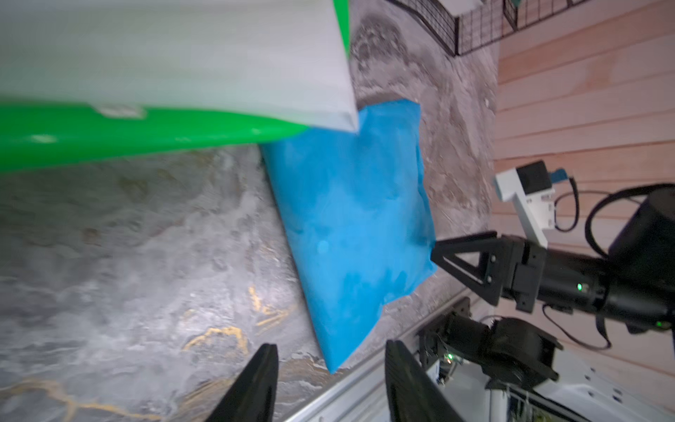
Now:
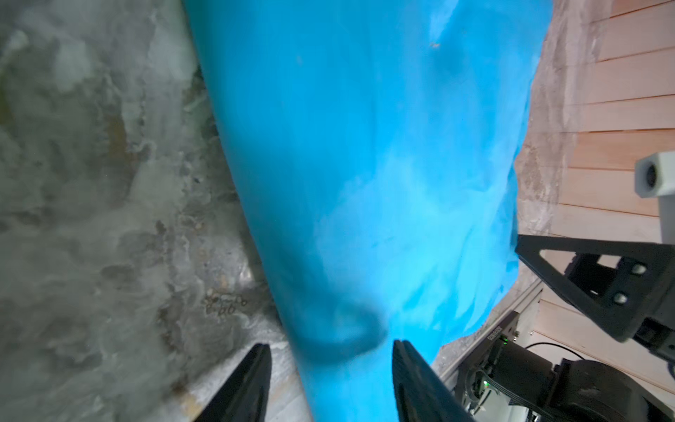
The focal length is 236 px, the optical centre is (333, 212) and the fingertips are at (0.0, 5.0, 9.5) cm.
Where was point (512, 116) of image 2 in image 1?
[407, 160]
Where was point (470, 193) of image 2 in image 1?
[384, 200]
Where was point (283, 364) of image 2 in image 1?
[295, 290]
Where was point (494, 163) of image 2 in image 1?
[398, 184]
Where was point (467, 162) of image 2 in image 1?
[379, 185]
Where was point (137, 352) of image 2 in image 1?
[238, 268]
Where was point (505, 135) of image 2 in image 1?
[404, 169]
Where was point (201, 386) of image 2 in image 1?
[260, 292]
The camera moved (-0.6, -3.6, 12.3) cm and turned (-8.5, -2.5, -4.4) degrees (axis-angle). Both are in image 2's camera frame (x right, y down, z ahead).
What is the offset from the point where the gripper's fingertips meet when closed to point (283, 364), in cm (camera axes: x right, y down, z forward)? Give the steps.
In image 1: (295, 290)
Lens distortion: small
Corrected for the turn = (295, 290) rotated by (8.5, 2.5, 4.4) degrees = (302, 250)
Disparity in y = 250 − 364 = -114 px
Pixels from centre = 250 − 212 = 38 px
Depth = (focal length × move down − pixels from centre × move ahead) / disparity = (236 × (-3.6) − 38 × 12.3) / (-114) = (-849.6 − 467.4) / (-114) = -1317 / (-114) = 11.6 cm
Right of the camera ≈ -2.4 cm
Down from the camera ≈ 7.0 cm
From the fingertips = (right, down, depth) − fingertips = (-2.4, 7.0, 11.6) − (0.0, 5.0, 9.5) = (-2.4, 2.0, 2.1) cm
Between the fingers? no
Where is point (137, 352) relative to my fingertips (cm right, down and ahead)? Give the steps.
In image 1: (238, 268)
Lens distortion: small
Corrected for the turn = (238, 268) rotated by (8.5, 2.5, 4.4) degrees = (249, 225)
Disparity in y = 225 − 352 = -127 px
Pixels from centre = 225 − 212 = 13 px
Depth = (focal length × move down − pixels from centre × move ahead) / disparity = (236 × (-3.6) − 13 × 12.3) / (-127) = (-849.6 − 159.9) / (-127) = -1009.5 / (-127) = 7.9 cm
Right of the camera ≈ -6.6 cm
Down from the camera ≈ 4.4 cm
From the fingertips = (right, down, depth) − fingertips = (-6.6, 4.4, 7.9) − (0.0, 5.0, 9.5) = (-6.6, -0.6, -1.6) cm
Between the fingers? no
